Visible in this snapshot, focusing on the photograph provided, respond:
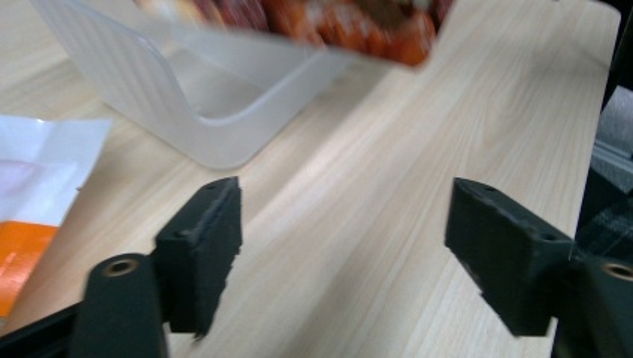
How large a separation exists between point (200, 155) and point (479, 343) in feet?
0.587

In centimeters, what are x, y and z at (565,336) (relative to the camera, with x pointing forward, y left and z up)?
(6.6, -5.1, -3.2)

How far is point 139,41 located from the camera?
0.423 ft

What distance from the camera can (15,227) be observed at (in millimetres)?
139

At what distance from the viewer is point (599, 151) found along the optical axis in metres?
1.335

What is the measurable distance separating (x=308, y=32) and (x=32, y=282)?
0.583 ft

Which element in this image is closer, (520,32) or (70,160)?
(70,160)

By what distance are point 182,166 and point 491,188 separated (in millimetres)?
175

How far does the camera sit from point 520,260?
0.071m

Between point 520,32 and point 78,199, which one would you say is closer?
point 78,199

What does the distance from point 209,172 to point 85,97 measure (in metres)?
0.116

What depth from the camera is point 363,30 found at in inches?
5.73

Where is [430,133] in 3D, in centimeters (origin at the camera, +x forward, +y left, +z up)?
(24.3, -8.6, 3.5)

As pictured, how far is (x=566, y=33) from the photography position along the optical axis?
35.7cm

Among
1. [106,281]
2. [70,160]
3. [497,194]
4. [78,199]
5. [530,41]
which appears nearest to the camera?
[106,281]

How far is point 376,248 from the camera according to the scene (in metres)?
0.184

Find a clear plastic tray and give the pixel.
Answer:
(202,96)

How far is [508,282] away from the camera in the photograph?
0.248 ft
